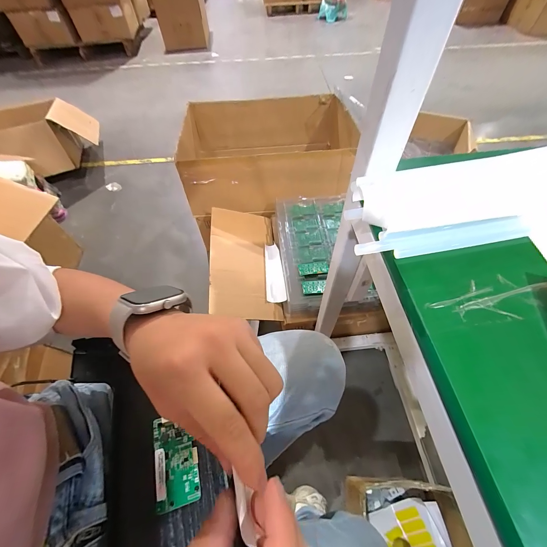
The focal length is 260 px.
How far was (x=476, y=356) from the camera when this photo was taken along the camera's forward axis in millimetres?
201

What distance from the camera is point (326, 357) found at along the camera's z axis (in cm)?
38.9

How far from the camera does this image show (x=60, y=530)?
0.822 ft

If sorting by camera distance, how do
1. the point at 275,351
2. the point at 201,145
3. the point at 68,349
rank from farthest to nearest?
the point at 201,145 → the point at 68,349 → the point at 275,351

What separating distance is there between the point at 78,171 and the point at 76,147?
24.5cm

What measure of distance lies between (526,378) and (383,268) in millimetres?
146

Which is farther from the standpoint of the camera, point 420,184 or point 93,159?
point 93,159

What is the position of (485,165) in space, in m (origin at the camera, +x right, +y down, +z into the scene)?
(0.248, -0.126, 0.300)

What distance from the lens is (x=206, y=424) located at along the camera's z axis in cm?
13.5

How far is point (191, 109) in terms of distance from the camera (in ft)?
3.832

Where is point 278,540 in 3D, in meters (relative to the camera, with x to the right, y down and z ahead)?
(0.002, 0.119, 0.114)

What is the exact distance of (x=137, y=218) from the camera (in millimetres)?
1518

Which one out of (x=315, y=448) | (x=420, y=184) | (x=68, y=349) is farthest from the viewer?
(x=315, y=448)

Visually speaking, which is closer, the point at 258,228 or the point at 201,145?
the point at 258,228

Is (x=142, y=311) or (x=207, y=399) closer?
(x=207, y=399)

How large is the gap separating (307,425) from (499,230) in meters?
0.363

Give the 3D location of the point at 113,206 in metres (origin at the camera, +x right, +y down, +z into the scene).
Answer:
(-0.982, -0.411, 1.570)

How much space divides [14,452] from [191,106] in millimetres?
1329

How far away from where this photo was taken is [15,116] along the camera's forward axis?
59.27 inches

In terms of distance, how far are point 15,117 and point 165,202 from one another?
101.5 cm

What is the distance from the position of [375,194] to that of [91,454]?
0.450 metres

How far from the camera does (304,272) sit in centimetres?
80.5

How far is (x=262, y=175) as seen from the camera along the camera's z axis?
0.957 meters
